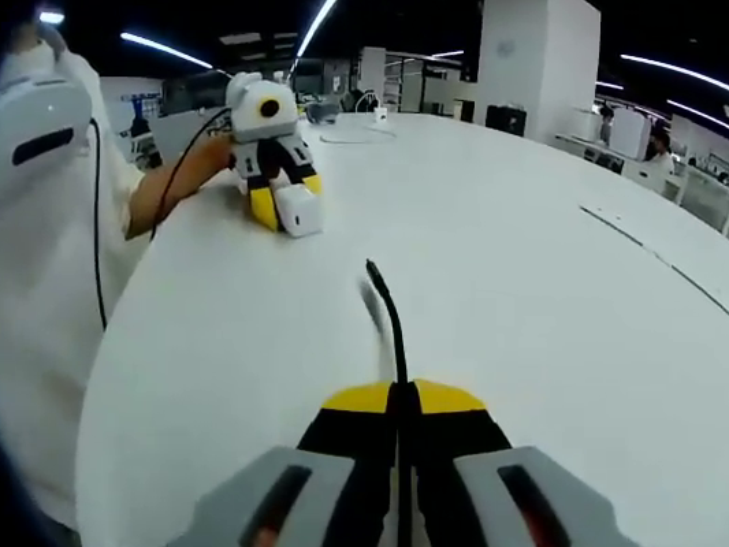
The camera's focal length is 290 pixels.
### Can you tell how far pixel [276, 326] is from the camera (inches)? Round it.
7 in from the camera.

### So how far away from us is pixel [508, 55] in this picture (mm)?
It's 2089 mm away.

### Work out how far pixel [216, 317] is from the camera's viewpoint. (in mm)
The depth is 172 mm.

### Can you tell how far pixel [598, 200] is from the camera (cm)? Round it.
Close to 38 cm.

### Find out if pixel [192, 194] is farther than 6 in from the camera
yes

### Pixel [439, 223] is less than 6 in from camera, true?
no

